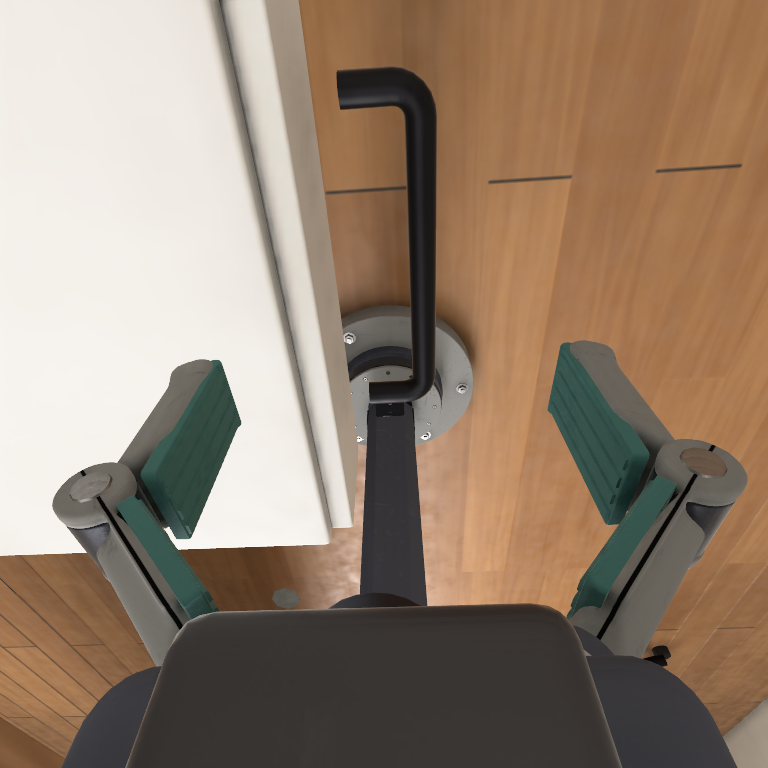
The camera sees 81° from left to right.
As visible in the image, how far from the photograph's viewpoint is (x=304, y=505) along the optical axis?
275 millimetres

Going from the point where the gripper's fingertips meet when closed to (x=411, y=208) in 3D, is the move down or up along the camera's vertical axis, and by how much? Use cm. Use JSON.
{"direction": "up", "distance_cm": 8.2}

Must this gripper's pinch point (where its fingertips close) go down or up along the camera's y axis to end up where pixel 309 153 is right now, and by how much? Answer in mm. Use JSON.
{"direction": "up", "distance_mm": 106}

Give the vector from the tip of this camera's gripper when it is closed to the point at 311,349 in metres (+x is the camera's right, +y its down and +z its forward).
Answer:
(-0.037, -0.016, 0.083)

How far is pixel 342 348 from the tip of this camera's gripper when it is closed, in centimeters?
16.0

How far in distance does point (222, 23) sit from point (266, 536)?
26.3cm

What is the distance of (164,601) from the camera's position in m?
0.073

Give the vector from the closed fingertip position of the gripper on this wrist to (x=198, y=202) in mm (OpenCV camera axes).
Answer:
(-72, -68, 34)

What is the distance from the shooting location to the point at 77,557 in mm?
1440

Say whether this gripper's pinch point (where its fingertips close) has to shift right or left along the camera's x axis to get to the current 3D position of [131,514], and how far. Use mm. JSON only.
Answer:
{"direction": "left", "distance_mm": 51}

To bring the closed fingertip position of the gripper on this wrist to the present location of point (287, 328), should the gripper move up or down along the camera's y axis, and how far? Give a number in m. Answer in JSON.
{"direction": "up", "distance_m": 0.026}

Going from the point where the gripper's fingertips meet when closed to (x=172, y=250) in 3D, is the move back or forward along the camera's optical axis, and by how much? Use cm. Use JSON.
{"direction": "forward", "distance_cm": 4.5}

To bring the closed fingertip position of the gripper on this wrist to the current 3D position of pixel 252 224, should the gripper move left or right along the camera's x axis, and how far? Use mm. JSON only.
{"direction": "left", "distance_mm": 53}

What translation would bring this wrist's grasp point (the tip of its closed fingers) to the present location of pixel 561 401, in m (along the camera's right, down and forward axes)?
(0.048, 0.005, -0.009)

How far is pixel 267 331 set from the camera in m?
0.203

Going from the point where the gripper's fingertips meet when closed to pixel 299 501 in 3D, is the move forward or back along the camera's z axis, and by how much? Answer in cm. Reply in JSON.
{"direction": "forward", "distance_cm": 13.7}

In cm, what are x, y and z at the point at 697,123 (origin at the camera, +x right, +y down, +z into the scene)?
(49.8, -41.4, 71.8)

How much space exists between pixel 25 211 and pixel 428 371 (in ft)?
0.645

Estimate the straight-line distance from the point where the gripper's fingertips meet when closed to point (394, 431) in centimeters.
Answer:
70.4

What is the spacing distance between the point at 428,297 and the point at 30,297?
0.181 m
